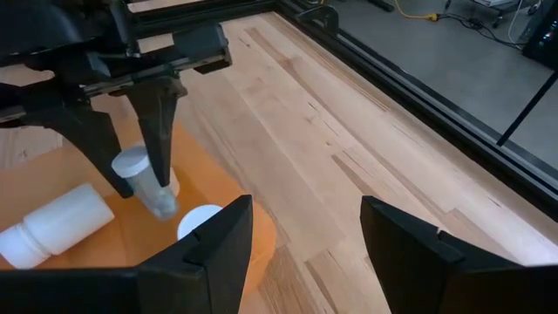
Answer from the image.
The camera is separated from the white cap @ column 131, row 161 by 8 inches.
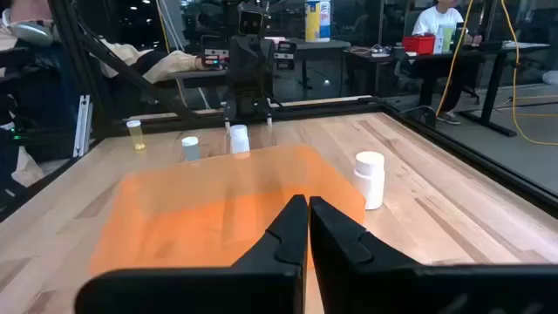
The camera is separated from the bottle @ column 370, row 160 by 14 inches.
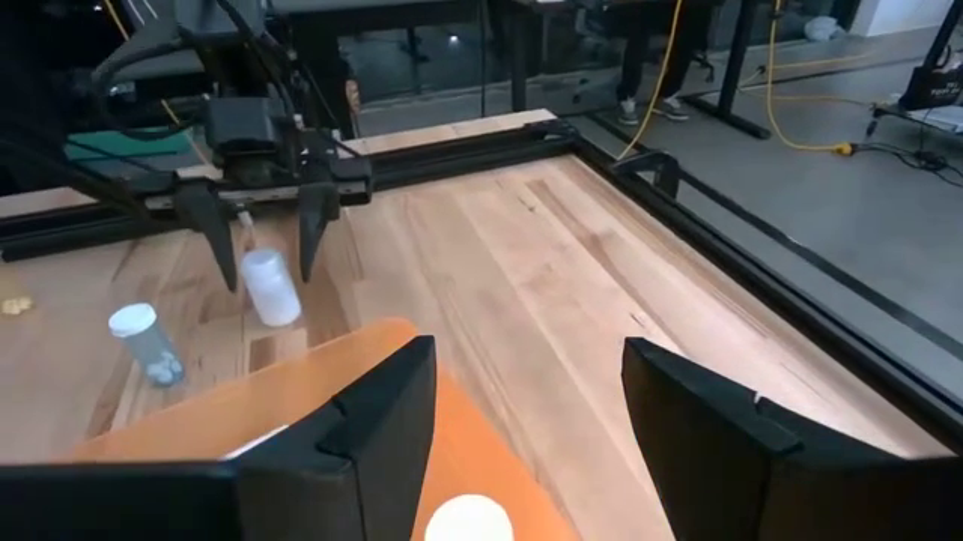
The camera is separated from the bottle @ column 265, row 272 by 15 inches.
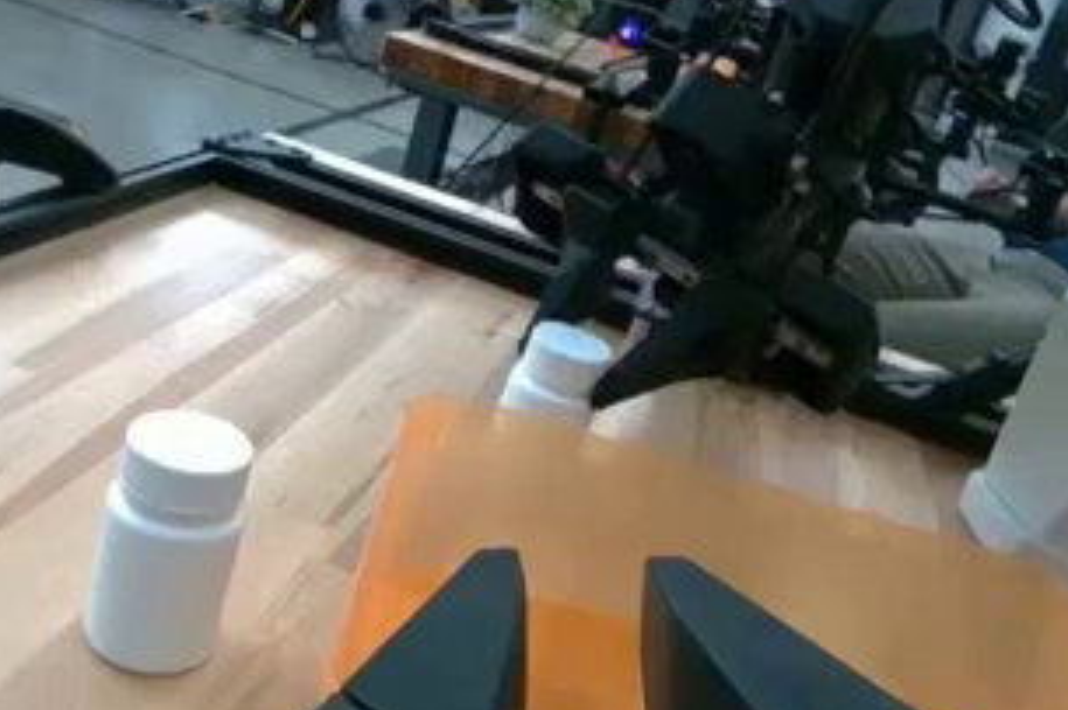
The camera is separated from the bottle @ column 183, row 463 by 12 inches.
